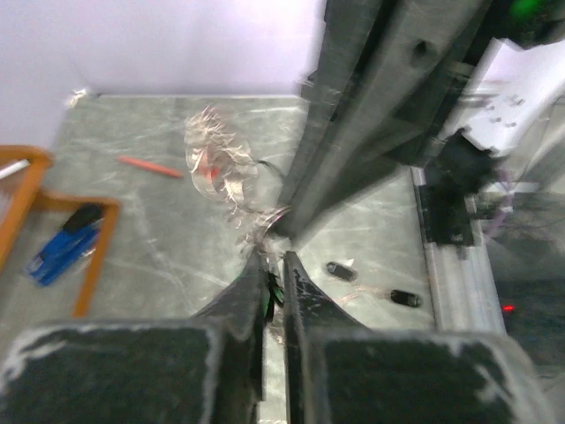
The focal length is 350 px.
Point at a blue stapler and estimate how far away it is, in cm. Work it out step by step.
Pixel: (77, 236)
Endpoints: (57, 233), (79, 255)
Apparent size = √((79 − 57)² + (255 − 233)²) = 31 px
Physical size ≈ 5.0 cm
Depth = focal length × physical size / apparent size = 350 × 5.0 / 31 = 56.5 cm
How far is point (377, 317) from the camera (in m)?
0.515
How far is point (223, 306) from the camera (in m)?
0.086
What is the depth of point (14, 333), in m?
0.524
